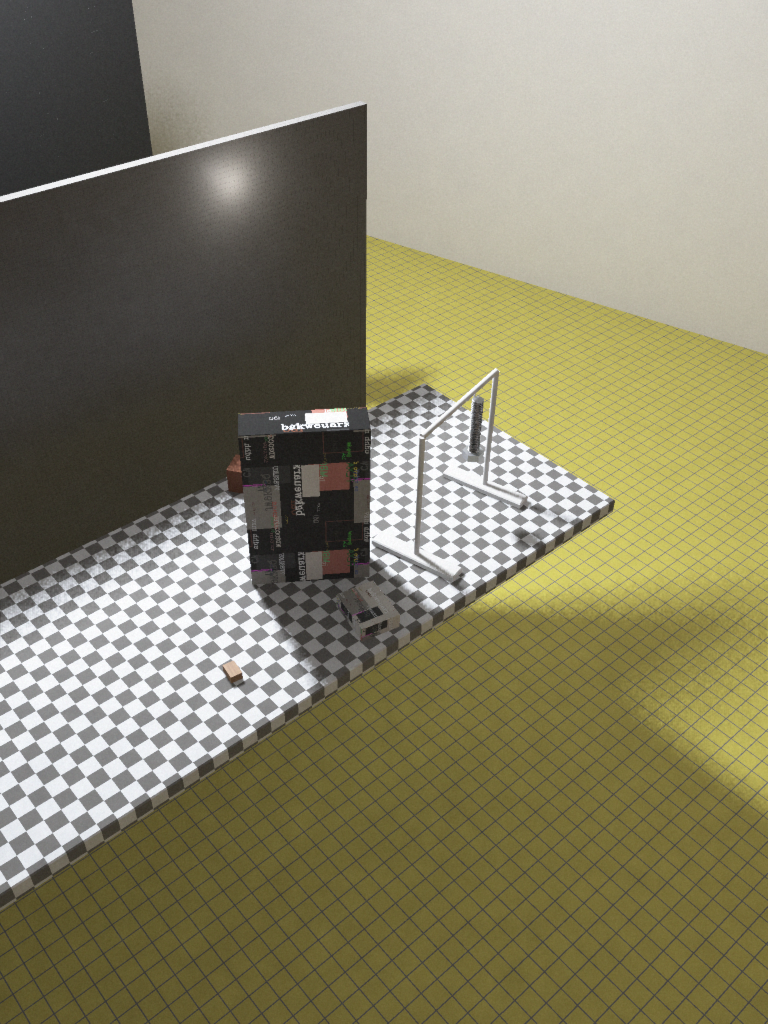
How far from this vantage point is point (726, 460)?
328.3cm

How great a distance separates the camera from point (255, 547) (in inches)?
60.99

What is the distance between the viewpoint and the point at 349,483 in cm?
148.8

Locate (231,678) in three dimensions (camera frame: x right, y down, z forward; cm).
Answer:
(-22.0, 24.1, 143.7)

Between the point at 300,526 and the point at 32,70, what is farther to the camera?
the point at 32,70

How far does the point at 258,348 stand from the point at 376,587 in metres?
0.658

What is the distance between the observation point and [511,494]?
5.802 ft

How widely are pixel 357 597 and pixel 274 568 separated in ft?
0.477

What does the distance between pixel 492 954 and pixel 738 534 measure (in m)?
1.548

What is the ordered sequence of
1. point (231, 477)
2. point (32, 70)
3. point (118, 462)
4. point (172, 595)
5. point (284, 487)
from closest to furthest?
point (284, 487)
point (172, 595)
point (231, 477)
point (118, 462)
point (32, 70)

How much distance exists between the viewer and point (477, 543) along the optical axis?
168.5cm

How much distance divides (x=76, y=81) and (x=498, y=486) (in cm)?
145.7

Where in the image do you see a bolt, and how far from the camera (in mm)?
(475, 432), 1627 mm

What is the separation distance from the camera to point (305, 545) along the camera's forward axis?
1558mm

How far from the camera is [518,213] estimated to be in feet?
13.355

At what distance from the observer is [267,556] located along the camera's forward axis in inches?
61.57

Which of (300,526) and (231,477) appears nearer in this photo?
(300,526)

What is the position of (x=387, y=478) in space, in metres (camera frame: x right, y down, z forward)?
(0.006, -0.061, 1.817)
